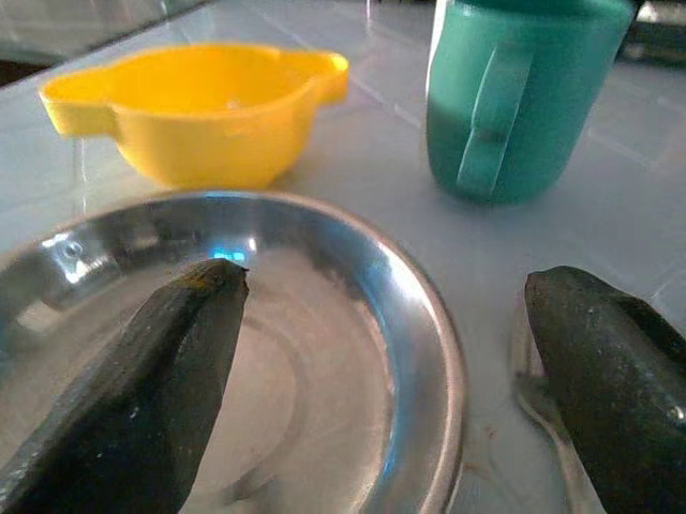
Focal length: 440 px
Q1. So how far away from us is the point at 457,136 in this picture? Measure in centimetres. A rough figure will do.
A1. ~20cm

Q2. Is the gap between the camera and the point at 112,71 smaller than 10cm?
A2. No

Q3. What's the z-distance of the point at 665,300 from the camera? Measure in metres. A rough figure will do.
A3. ~0.19m

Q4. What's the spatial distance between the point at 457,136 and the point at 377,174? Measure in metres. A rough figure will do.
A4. ~0.06m

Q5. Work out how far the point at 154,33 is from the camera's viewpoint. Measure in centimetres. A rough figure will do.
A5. ~45cm

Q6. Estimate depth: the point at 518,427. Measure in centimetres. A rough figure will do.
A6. ~14cm

